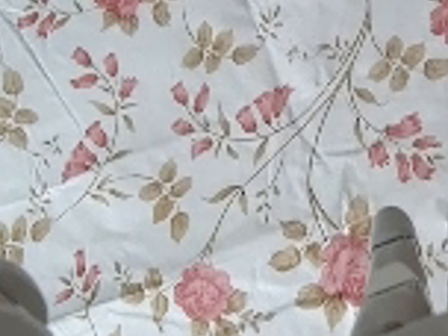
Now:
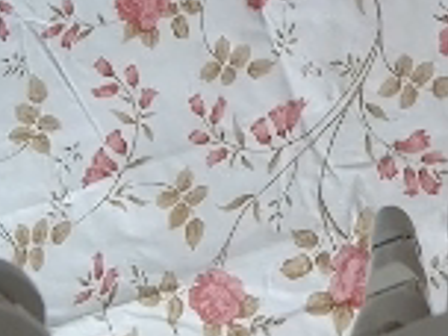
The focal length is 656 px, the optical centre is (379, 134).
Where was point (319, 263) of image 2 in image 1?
[309, 255]
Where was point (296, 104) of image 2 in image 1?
[282, 91]
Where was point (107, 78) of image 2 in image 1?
[86, 68]
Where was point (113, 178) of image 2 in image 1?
[94, 171]
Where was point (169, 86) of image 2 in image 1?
[150, 75]
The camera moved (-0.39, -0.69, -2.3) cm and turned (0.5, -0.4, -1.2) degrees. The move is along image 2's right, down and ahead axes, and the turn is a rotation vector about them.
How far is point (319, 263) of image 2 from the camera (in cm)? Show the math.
Same point in image 1: (309, 255)
Lens distortion: small, but non-square pixels can throw off triangulation
Depth by eye ≈ 56.5 cm
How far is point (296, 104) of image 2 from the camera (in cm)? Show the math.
Same point in image 1: (282, 91)
Lens distortion: small
Corrected for the turn = (282, 91) rotated by (-0.5, 0.4, 1.2) degrees = (288, 95)
Disparity in y = 95 - 104 = -9 px, too small to triangulate
Depth by eye ≈ 61.0 cm
